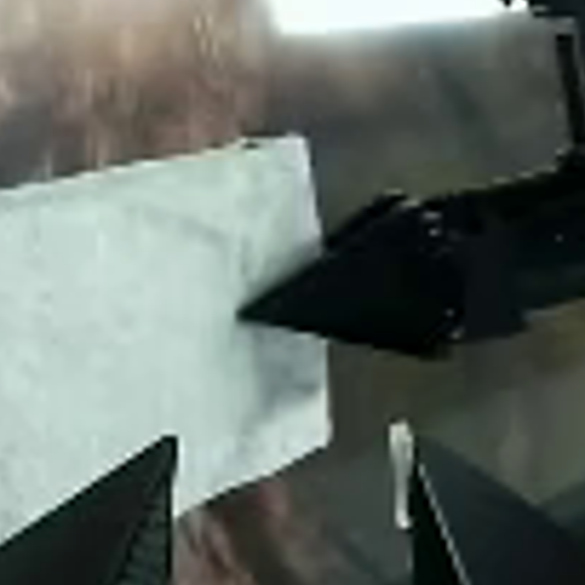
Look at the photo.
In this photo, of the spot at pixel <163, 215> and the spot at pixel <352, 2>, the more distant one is the spot at pixel <352, 2>.
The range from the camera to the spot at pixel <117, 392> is 526mm.
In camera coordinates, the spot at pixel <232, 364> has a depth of 568mm.
